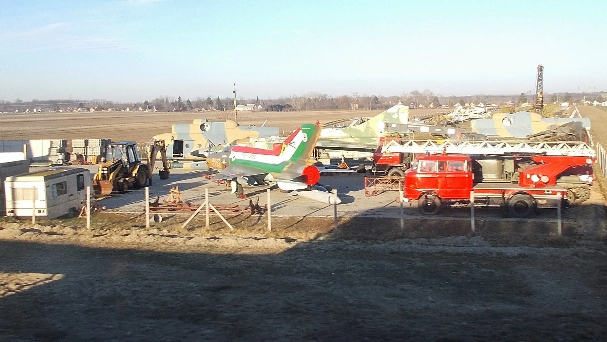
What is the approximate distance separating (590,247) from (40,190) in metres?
17.5

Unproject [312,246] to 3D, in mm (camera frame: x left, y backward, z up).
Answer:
(-257, -14109, -2082)

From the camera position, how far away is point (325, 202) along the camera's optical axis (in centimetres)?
2080

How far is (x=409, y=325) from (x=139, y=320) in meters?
4.42

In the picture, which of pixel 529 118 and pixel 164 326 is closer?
pixel 164 326

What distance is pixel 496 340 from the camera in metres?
7.52

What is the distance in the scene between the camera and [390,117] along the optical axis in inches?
1350

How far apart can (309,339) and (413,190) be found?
11.3 m

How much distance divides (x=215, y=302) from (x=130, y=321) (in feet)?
5.28

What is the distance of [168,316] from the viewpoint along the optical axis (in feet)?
28.4

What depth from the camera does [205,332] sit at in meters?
7.89

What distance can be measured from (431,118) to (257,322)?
188 feet

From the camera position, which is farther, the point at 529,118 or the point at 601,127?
the point at 601,127

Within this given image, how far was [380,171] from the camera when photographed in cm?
2520

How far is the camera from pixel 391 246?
46.1ft

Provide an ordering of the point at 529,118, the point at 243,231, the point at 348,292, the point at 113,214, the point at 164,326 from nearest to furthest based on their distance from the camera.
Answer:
the point at 164,326 < the point at 348,292 < the point at 243,231 < the point at 113,214 < the point at 529,118

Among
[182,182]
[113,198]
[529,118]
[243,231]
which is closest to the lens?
[243,231]

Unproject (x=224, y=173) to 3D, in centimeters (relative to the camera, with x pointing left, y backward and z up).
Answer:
(364, -2348, -12)

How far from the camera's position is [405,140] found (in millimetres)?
21234

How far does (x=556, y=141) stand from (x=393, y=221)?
7620mm

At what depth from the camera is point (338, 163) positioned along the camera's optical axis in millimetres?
31750

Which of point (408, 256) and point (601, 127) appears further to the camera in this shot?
point (601, 127)

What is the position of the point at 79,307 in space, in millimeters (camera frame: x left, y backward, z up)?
(4048, -9227, -2457)
